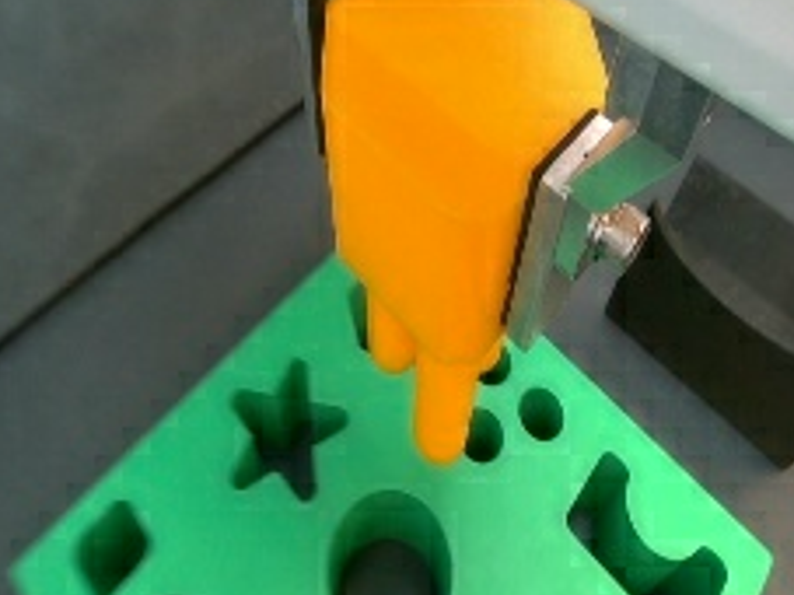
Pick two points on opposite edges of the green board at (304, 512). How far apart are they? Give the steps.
Actual size ≈ 28.6 cm
Edges: (71, 512), (725, 512)
Size in the image = 725 − 71 = 654 px
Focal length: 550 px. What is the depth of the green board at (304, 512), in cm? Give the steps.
Distance from the camera = focal length × actual size / size in the image = 550 × 28.6 / 654 = 24.1 cm
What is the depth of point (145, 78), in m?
0.356
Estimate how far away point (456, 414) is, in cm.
16.9
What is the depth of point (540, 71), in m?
0.123
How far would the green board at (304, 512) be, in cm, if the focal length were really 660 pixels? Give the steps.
Distance from the camera = focal length × actual size / size in the image = 660 × 28.6 / 654 = 28.9 cm
